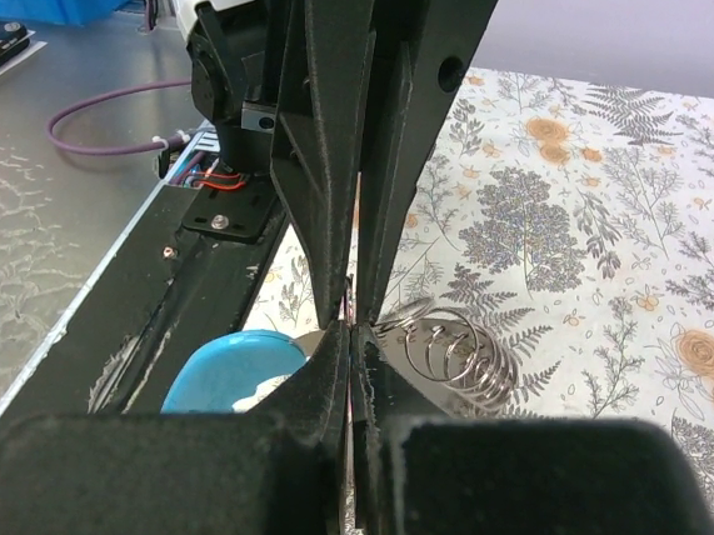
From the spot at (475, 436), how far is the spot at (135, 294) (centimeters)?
38.5
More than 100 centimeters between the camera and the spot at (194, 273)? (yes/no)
No.
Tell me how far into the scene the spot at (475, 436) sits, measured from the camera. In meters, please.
0.033
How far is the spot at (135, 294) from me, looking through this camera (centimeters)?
37.4
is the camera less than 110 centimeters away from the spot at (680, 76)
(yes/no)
Yes.
